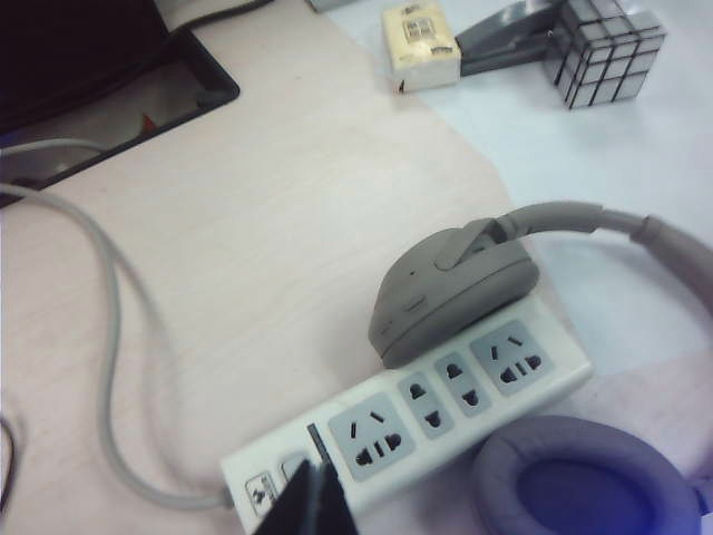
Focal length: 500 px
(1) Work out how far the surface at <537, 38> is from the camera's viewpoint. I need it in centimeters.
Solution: 41.8 centimeters.
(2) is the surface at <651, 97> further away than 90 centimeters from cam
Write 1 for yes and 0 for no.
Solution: 0
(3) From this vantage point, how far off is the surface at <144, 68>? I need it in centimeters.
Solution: 44.6 centimeters.
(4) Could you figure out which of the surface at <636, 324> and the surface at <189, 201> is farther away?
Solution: The surface at <189, 201>.
